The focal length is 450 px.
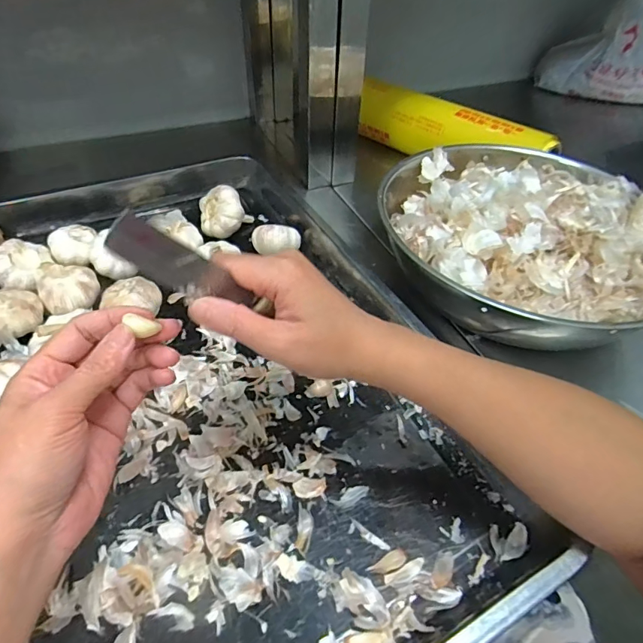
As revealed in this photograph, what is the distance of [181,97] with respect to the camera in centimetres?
111.8

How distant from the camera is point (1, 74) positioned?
1.003 m

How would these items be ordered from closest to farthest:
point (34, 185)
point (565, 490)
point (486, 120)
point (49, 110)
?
1. point (565, 490)
2. point (486, 120)
3. point (34, 185)
4. point (49, 110)

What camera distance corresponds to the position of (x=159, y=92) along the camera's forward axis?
111.0 centimetres

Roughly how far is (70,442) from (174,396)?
176 millimetres

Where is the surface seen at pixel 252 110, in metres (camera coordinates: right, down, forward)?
(-0.135, -0.416, 0.835)

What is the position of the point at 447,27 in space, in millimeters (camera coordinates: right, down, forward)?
(329, -770, 1102)

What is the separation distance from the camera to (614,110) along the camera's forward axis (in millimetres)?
993

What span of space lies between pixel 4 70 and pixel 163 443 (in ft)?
3.711

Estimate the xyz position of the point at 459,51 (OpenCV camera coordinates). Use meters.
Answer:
(0.359, -0.705, 1.104)

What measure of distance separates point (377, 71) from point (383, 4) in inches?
6.58

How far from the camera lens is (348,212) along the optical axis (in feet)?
2.094

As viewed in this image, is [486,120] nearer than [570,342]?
No

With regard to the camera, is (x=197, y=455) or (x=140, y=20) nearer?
(x=197, y=455)

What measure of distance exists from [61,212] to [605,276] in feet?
2.076

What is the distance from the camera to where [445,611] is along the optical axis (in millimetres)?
308

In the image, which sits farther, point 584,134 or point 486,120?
point 584,134

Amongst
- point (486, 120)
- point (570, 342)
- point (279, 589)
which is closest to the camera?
point (279, 589)

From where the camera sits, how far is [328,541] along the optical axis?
1.093ft

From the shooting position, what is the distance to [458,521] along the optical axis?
343 mm

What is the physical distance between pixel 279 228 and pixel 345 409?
0.711 feet

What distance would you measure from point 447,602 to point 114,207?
59.2cm

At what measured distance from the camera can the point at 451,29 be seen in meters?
1.097
